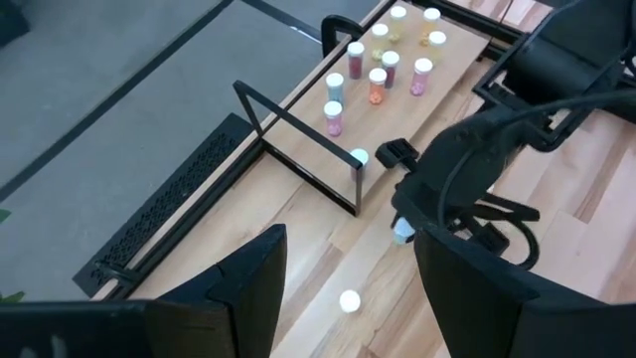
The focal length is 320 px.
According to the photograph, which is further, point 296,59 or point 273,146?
point 296,59

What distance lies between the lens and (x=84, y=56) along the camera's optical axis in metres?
1.905

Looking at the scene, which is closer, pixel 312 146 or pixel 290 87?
pixel 312 146

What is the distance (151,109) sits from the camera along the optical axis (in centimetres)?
169.9

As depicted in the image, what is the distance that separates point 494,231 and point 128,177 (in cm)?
164.0

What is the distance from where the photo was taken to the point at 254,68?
5.756 feet

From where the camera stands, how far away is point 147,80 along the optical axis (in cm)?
178.7

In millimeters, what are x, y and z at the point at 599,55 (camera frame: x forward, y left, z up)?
(237, -207, 95)

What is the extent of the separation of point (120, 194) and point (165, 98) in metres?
0.558

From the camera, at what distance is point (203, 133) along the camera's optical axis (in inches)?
63.39

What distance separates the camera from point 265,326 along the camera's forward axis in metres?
0.081

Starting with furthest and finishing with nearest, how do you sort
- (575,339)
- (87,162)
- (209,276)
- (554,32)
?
1. (87,162)
2. (554,32)
3. (209,276)
4. (575,339)

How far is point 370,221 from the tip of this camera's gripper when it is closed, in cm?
41.0

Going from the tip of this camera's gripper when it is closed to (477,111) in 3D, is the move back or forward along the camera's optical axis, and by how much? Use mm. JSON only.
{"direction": "forward", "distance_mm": 176}

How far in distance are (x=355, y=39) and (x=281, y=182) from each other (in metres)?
0.328

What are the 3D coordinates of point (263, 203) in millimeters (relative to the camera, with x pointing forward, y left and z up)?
(538, 96, -34)

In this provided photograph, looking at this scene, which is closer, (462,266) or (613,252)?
(462,266)

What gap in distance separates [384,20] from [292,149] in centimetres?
32.5

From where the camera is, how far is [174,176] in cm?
88.3

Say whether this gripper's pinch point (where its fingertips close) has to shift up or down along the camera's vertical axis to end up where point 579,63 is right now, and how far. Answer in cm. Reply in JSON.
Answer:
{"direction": "up", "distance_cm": 11.0}

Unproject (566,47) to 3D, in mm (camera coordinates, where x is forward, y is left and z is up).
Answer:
(246, -190, 105)

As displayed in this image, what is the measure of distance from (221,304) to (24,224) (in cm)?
198.0

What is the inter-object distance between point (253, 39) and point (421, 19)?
1447 millimetres

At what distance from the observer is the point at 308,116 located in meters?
0.546

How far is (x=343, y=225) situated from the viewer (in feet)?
1.682

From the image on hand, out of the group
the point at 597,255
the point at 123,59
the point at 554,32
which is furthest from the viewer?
the point at 123,59

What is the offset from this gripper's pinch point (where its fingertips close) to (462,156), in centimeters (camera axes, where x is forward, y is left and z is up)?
(14.5, -10.2, 4.0)
